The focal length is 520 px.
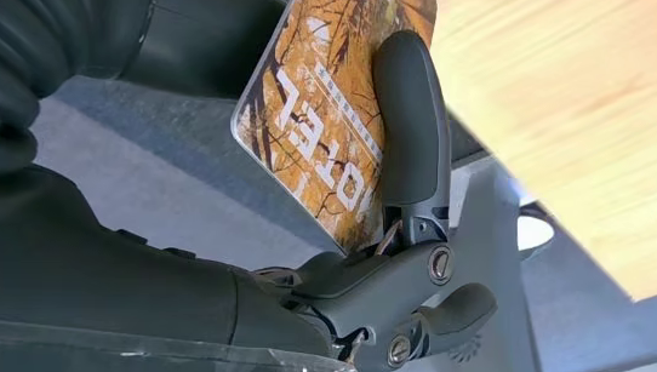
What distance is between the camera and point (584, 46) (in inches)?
10.27

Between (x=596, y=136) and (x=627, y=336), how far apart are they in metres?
2.80

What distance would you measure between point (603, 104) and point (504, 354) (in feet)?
3.09

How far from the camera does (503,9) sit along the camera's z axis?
246 millimetres

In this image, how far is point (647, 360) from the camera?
285.4 cm

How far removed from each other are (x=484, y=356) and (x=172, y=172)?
3.161 ft

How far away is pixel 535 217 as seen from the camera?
64.45 inches

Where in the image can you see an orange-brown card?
(337, 74)

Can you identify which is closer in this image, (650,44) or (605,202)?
(650,44)

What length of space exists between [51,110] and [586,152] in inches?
53.27

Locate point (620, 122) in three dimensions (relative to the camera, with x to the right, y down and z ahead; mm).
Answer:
(182, -39, 303)

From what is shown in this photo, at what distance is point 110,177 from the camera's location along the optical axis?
1.54 metres

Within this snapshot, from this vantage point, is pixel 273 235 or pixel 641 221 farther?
pixel 273 235

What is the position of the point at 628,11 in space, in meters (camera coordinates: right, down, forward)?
(0.152, -0.089, 0.243)

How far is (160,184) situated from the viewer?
1567mm

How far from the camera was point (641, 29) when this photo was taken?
251 millimetres

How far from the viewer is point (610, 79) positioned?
27.8cm

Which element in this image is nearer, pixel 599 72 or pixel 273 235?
pixel 599 72
